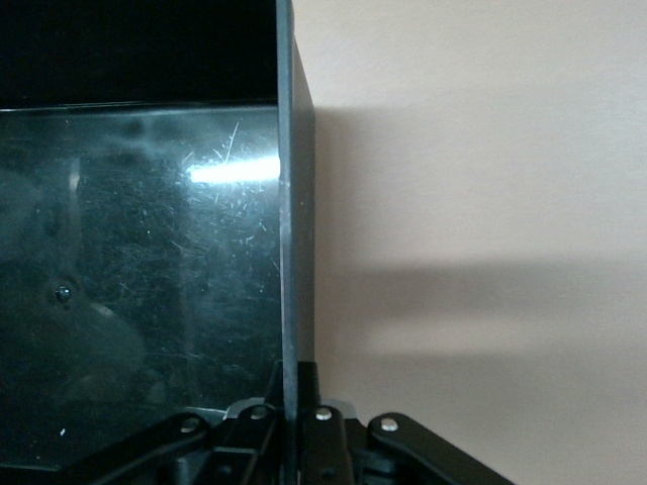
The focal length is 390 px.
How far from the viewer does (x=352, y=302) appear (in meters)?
0.23

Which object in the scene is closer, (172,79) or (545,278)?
(172,79)

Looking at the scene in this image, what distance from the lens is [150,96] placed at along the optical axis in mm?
205

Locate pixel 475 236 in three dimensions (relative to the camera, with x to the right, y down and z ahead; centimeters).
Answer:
(8.5, -0.4, 22.3)

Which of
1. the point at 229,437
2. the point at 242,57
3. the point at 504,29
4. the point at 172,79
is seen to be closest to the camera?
the point at 229,437

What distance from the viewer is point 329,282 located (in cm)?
23.5

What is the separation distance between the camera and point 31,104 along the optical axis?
0.715ft

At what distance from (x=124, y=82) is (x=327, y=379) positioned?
0.641 ft

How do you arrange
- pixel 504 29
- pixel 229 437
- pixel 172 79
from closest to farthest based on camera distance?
1. pixel 229 437
2. pixel 172 79
3. pixel 504 29

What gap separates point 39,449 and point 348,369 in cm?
19.0

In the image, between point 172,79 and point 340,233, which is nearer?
point 172,79

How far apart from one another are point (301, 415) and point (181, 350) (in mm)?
123

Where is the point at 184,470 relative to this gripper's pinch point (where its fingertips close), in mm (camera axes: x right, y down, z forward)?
(-28, 2, -58)

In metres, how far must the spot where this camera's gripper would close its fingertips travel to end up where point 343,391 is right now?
0.08

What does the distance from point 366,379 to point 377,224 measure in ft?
0.31

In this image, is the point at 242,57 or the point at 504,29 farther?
the point at 504,29

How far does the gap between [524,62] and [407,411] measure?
21.1cm

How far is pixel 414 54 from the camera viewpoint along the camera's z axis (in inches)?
8.65

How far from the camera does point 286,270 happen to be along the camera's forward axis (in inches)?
4.37

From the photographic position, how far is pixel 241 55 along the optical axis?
158 millimetres

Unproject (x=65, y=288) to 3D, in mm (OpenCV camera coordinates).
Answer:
(-152, 26, 226)

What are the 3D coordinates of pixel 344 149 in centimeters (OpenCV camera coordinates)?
(1.1, -5.5, 22.8)

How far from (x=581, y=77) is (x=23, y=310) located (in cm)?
34.4

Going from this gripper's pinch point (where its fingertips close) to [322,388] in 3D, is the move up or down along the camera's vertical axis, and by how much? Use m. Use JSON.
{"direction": "down", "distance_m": 0.029}

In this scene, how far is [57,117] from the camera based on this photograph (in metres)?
0.22

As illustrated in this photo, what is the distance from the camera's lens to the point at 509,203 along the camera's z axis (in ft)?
0.72

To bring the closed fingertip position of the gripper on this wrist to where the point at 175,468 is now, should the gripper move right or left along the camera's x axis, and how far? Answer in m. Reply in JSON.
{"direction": "left", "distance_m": 0.030}
